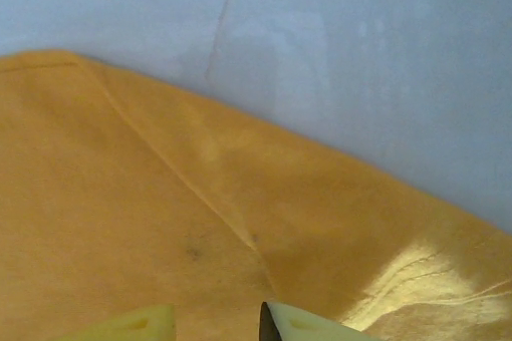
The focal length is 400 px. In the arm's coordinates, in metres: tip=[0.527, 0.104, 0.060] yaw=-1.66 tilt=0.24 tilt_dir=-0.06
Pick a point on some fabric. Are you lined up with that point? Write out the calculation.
Fabric: at (73, 192)
Going straight down, the gripper lands at: (220, 256)
Offset right in the image: about -0.047 m
Offset up in the image: about 0.022 m
Image right, in the arm's axes = (cos(yaw), sin(yaw)) = (cos(-1.66), sin(-1.66)) = (-0.089, -0.996)
Image up, in the arm's axes = (-sin(yaw), cos(yaw)) = (0.996, -0.089)
Move = offset right * image right + offset up * image up = -0.047 * (-0.089, -0.996) + 0.022 * (0.996, -0.089) = (0.026, 0.045) m
Goal = tip + move = (0.527, 0.104) + (0.026, 0.045) = (0.553, 0.149) m
Distance to move = sqrt(0.026^2 + 0.045^2) = 0.052 m
Lined up (within 0.02 m)? 0.052 >= 0.02, so no
